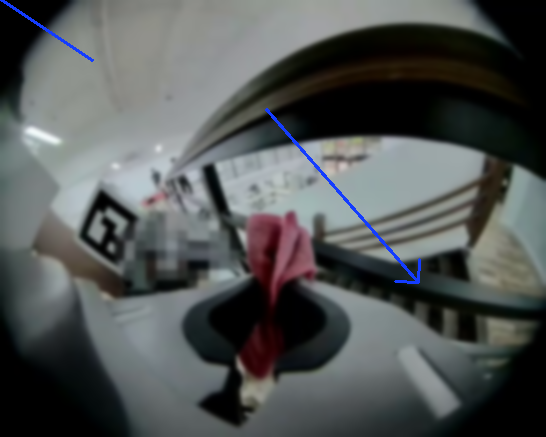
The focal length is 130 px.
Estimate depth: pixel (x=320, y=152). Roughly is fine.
249 in, roughly.
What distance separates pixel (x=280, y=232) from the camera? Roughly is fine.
Close to 4 in.
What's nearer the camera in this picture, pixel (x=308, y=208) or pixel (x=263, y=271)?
pixel (x=263, y=271)
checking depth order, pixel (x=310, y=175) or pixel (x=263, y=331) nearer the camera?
Pixel (x=263, y=331) is closer to the camera.
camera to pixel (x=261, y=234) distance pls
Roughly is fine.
4 in.
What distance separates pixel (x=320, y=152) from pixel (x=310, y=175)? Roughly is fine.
~55 in
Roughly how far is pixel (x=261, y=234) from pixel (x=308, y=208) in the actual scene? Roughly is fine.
Around 72 in, point to point.
